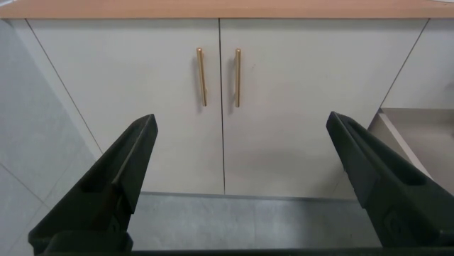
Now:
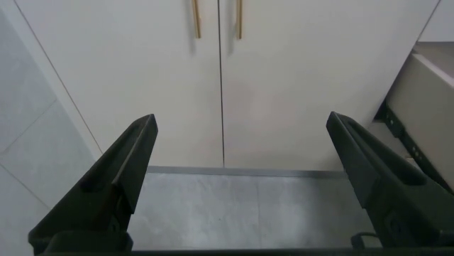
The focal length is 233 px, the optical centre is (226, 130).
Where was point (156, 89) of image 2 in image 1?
[169, 138]
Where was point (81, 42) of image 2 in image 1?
[109, 104]
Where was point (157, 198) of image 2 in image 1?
[166, 219]
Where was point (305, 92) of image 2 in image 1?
[293, 142]
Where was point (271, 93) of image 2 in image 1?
[264, 143]
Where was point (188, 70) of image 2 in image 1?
[196, 125]
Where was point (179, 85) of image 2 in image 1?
[188, 136]
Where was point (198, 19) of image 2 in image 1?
[205, 92]
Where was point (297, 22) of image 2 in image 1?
[284, 95]
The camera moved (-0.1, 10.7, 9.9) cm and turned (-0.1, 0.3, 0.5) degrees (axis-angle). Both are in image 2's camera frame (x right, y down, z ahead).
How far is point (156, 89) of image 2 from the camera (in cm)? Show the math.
Same point in image 1: (169, 138)
Lens distortion: small
Without the rotation = (169, 138) rotated by (0.1, -0.3, -0.5) degrees = (168, 138)
Shift in y = 138 - 89 = 49 px
Pixels from centre = 138 - 130 = 8 px
Depth = (focal length * move down - pixels from centre * move ahead) / shift = (233 * 10.7 - 8 * 9.9) / 49 = (2493.1 - 79.2) / 49 = 2413.9 / 49 = 49.3 cm
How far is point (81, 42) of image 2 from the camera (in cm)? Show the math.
Same point in image 1: (109, 104)
Lens distortion: small
Without the rotation = (109, 104) rotated by (0.1, -0.3, -0.5) degrees = (107, 105)
Shift in y = 105 - 42 = 63 px
Pixels from centre = 105 - 130 = -25 px
Depth = (focal length * move down - pixels from centre * move ahead) / shift = (233 * 10.7 - (-25) * 9.9) / 63 = (2493.1 - (-247.5)) / 63 = 2740.6 / 63 = 43.5 cm
